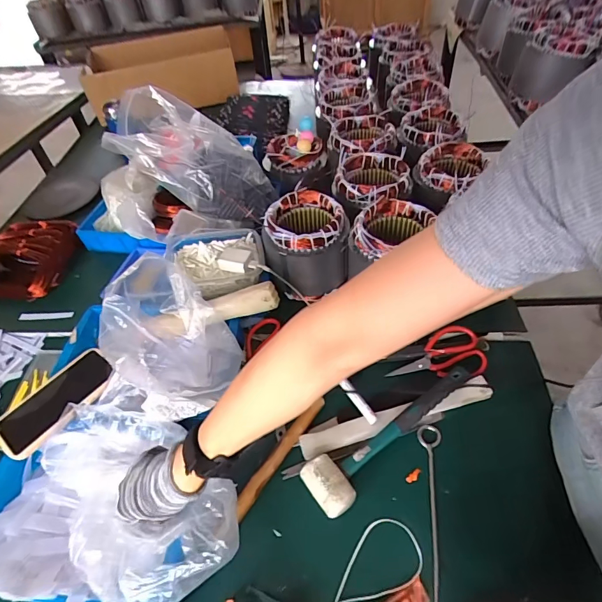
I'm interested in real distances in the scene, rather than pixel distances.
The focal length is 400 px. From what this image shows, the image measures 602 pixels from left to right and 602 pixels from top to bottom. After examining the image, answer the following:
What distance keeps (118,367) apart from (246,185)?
0.406m

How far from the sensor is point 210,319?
0.632 m

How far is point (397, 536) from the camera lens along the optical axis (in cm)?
51.1

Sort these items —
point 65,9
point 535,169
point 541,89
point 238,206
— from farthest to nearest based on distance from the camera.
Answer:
point 65,9 → point 541,89 → point 238,206 → point 535,169

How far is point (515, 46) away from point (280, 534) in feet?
4.136

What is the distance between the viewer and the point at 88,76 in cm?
113.9

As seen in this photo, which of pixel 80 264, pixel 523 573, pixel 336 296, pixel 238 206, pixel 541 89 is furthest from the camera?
pixel 541 89

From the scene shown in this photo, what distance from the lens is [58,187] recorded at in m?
1.108

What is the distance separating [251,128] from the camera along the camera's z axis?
46.23 inches

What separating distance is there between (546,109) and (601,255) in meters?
0.088

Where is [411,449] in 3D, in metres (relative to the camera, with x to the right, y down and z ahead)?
(0.159, 0.213, 0.571)

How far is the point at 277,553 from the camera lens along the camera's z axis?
51.0cm

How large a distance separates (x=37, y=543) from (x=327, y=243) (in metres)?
0.559

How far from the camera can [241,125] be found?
3.817 ft

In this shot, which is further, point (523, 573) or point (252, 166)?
point (252, 166)

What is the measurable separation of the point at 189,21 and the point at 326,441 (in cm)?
179.2

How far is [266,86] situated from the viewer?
131.5 centimetres

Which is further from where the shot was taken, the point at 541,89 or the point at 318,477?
the point at 541,89

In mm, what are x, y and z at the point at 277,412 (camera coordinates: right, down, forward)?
(-22, 103, 365)

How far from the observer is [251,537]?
0.519m

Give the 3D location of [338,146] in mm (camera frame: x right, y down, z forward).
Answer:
(82, -339, 873)

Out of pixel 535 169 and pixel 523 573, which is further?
pixel 523 573
